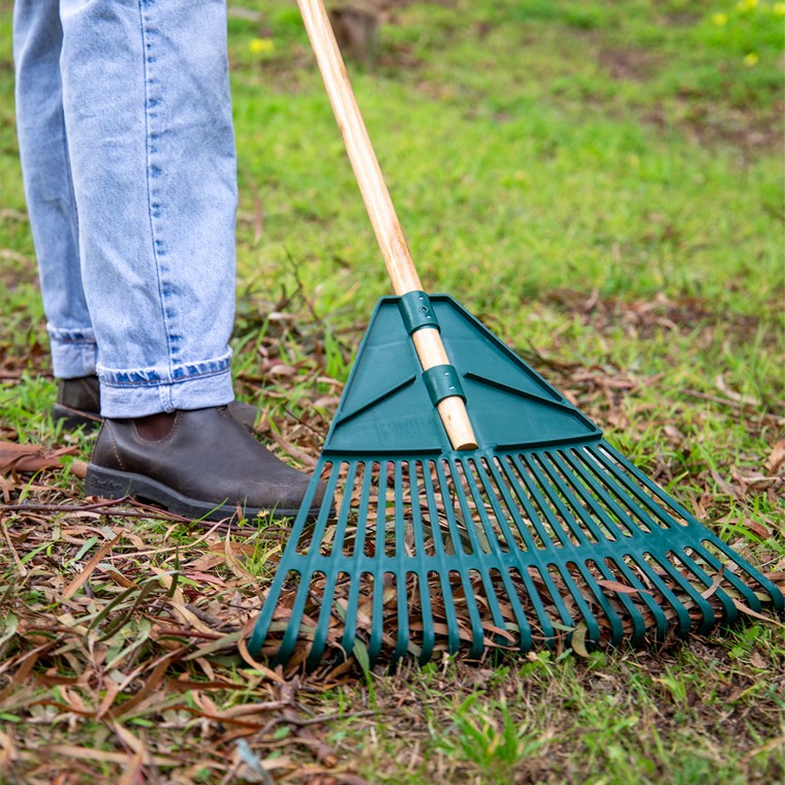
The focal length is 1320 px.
Sanity check: how long is the brown leather boot at (196,468) really?
A. 2.41m
B. 0.27m
C. 0.57m
D. 1.17m
Answer:
B.
Give the true size of the triangular plastic support along its longest axis.
A. 0.30m
B. 0.20m
C. 0.68m
D. 0.45m
Answer:
A.
How far does the boot sole at (171,497) extend at its longest?
A. 0.08m
B. 0.15m
C. 0.51m
D. 0.28m
Answer:
D.
